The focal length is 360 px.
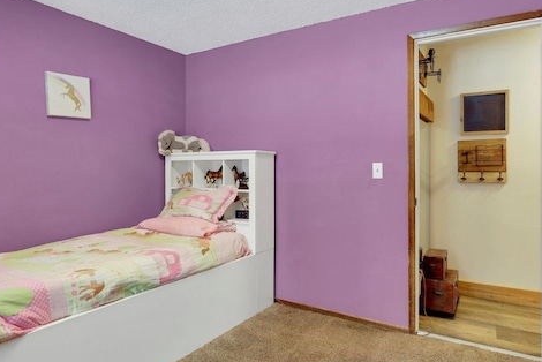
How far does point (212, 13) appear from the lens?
8.40 ft

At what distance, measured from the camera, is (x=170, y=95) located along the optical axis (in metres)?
3.38

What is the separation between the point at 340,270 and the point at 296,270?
0.38 m

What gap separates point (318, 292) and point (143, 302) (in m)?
1.40

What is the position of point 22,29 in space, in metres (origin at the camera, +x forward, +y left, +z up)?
(2.29, 1.63, 1.00)

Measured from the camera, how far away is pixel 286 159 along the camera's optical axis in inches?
117

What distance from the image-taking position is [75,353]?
1668mm

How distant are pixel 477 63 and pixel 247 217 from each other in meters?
2.44

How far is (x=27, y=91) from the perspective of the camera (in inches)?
92.1

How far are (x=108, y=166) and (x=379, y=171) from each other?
2089mm

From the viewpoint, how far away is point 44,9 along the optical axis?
240 cm

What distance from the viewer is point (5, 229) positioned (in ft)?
7.49

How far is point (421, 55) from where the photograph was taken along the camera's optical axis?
325 centimetres

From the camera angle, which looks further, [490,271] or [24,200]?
[490,271]

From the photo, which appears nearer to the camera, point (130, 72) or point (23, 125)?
point (23, 125)

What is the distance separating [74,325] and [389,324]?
6.42ft

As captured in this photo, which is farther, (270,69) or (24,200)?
(270,69)

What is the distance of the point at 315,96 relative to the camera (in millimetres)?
2802

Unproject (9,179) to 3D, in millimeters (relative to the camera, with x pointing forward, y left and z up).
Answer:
(2285, 1660, 15)

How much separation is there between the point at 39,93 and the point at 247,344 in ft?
7.08

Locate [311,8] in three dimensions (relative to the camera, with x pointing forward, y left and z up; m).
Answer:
(2.49, -0.29, 1.22)
